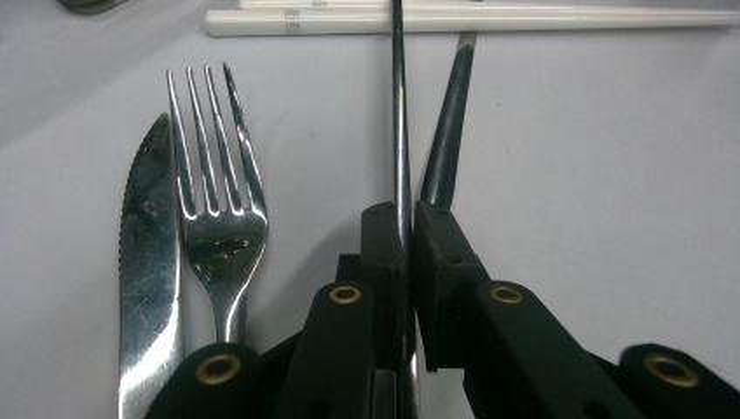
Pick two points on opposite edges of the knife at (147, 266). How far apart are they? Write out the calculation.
Actual size: about 1.5 cm
Edge pixels: (119, 266), (178, 266)
Size in the image = 178 - 119 = 59 px
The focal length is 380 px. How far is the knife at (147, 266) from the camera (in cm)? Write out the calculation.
Distance = focal length * actual size / size in the image = 380 * 1.5 / 59 = 9.7 cm
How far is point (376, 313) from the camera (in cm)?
7.1
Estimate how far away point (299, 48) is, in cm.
14.7
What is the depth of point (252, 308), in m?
0.104
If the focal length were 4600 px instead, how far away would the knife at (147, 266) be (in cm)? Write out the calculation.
Distance = focal length * actual size / size in the image = 4600 * 1.5 / 59 = 116.9 cm
